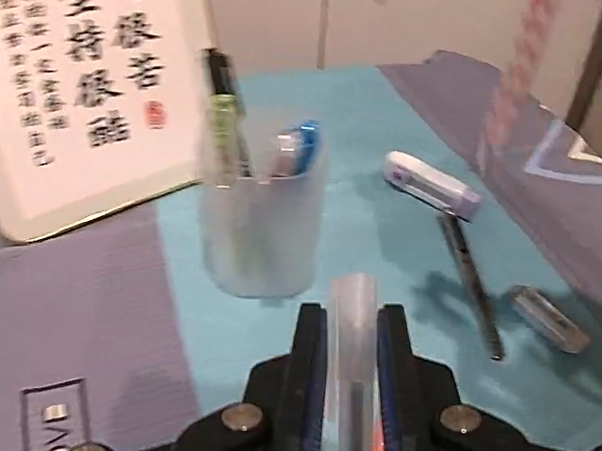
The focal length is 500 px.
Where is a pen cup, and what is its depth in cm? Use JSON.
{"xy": [263, 225], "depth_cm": 25.4}
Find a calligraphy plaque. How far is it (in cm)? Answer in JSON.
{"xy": [76, 52], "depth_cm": 29.0}
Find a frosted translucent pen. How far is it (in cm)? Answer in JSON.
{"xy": [353, 447], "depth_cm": 11.4}
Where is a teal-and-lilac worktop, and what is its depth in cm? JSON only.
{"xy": [43, 299], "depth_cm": 26.4}
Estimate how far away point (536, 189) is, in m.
0.409
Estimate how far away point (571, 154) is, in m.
0.456
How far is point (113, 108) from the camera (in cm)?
31.4
